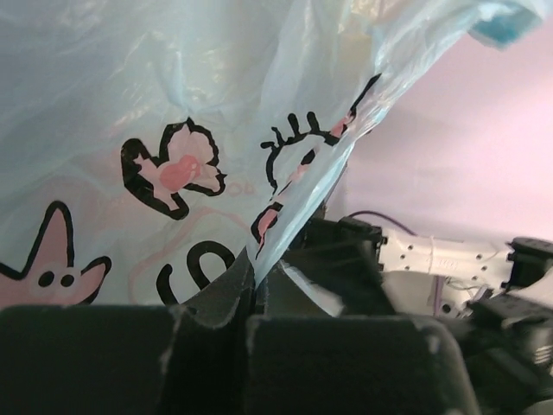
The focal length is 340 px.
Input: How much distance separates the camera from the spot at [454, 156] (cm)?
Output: It's roughly 73.8 cm from the lens.
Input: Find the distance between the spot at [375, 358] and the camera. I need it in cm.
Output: 3.1 cm, roughly.
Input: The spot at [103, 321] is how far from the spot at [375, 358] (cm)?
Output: 2.6 cm
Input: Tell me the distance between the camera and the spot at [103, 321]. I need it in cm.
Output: Depth: 3.3 cm.
